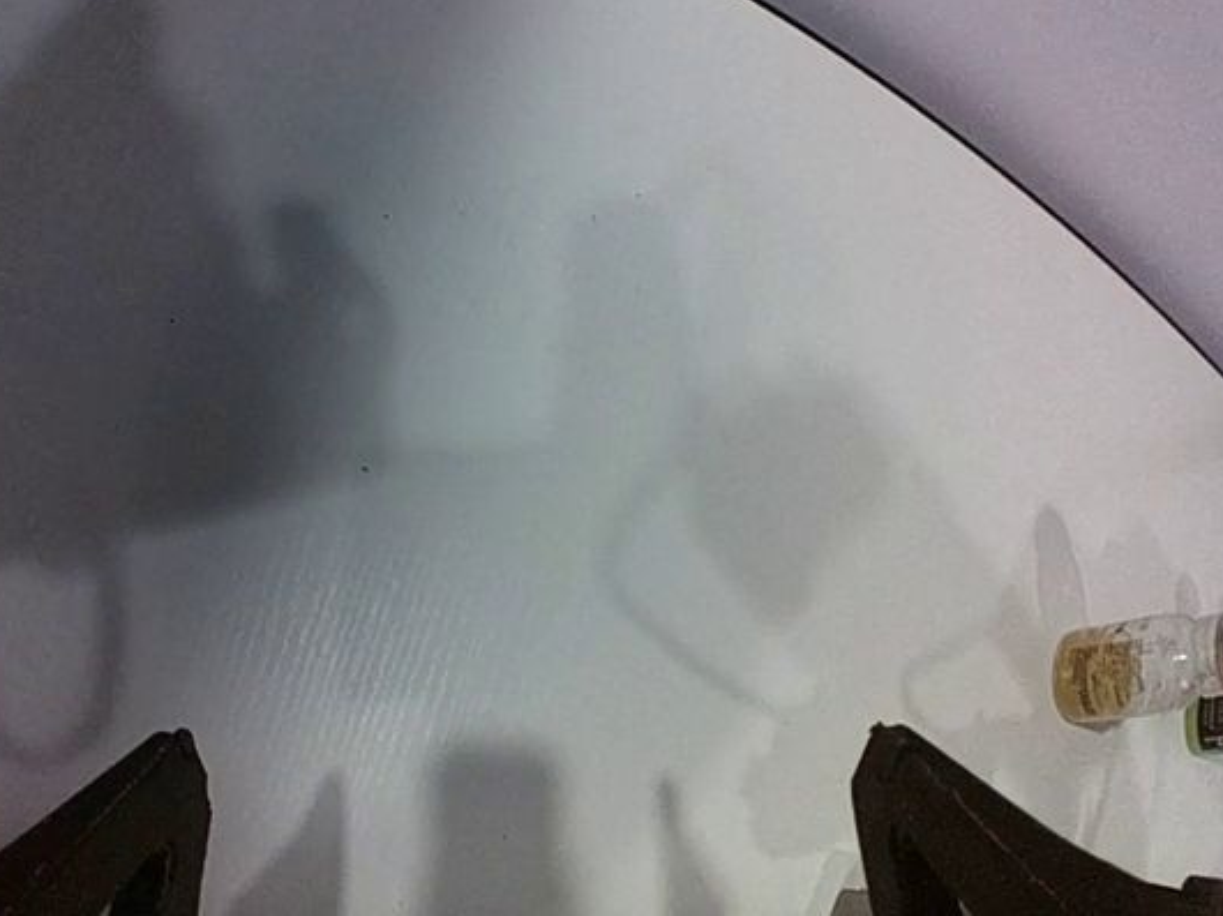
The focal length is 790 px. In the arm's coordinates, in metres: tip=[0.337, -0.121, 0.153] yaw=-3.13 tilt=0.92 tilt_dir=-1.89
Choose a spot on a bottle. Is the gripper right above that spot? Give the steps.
Bottle: at (1134, 667)
Spot straight below the gripper: (337, 740)
Error right in the picture ≈ 0.346 m
Error up in the picture ≈ -0.010 m, ignoring height (the point only appears above the landing spot because of the viewpoint)
Picture right, in the arm's axes = (cos(yaw), sin(yaw)) = (cos(-3.13), sin(-3.13)) = (-1.000, -0.012)
Picture up, in the arm's axes = (-sin(yaw), cos(yaw)) = (0.012, -1.000)
Move = error right · picture right + error up · picture up = 0.346 · (-1.000, -0.012) + (-0.010) · (0.012, -1.000) = (-0.346, 0.006) m
Target = tip + move = (0.337, -0.121) + (-0.346, 0.006) = (-0.009, -0.115) m
Distance to move = √((-0.346)² + 0.006²) = 0.346 m
Lined up (within 0.02 m)? 0.346 ≥ 0.02, so no
